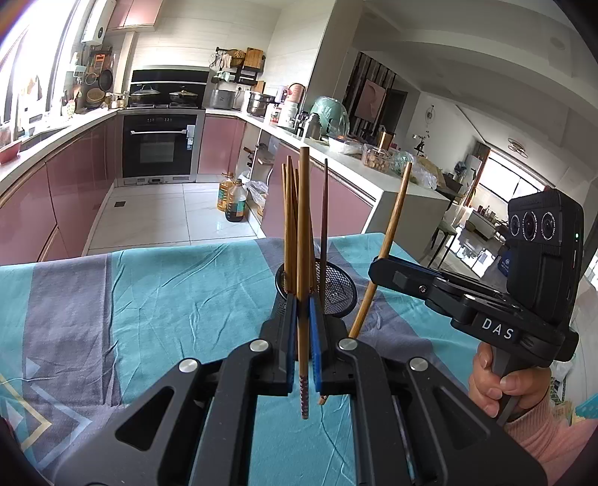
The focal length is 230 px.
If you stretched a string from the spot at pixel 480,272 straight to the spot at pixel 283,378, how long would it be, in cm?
Roughly 427.3 cm in a straight line.
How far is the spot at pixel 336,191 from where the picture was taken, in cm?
Somewhere near 87.2 cm.
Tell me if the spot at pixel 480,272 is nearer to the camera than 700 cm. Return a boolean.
True
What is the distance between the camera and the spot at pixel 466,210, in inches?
Depth: 162.8 in.
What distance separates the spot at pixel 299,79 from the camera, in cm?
Roughly 154.2 cm.
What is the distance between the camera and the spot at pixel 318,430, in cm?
Around 17.5 cm.
